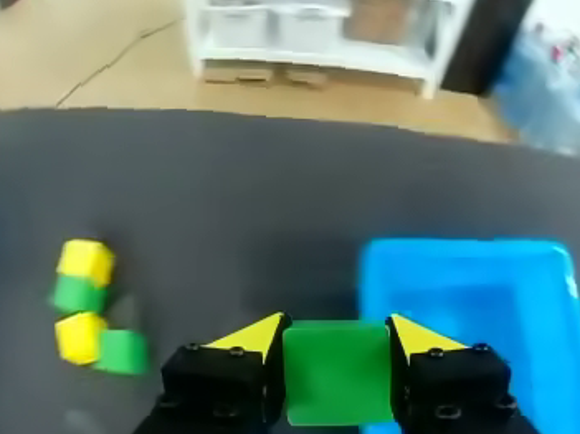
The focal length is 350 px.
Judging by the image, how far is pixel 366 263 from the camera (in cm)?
21.9

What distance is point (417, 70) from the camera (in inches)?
54.78

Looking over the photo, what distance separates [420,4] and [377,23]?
332 millimetres

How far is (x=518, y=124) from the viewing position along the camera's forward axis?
1.36 meters

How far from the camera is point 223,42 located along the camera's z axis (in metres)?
1.40

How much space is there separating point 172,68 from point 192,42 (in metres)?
0.24

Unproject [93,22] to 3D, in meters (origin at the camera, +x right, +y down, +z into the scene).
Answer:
(-1.458, -1.303, 1.896)

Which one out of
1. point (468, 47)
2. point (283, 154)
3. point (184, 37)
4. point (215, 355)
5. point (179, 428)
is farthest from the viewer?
point (184, 37)

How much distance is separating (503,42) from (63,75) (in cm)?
233.9

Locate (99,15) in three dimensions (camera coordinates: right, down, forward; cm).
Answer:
(-145.3, -138.8, 194.9)

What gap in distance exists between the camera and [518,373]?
22.6 cm

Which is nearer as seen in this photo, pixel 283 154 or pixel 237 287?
pixel 237 287

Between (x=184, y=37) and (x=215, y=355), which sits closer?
(x=215, y=355)

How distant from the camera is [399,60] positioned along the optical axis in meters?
1.41

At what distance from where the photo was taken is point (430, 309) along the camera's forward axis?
26.2 centimetres

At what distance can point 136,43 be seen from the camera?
1.70 meters

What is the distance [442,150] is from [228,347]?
34.0 centimetres

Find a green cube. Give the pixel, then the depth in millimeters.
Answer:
(336, 373), 110 millimeters
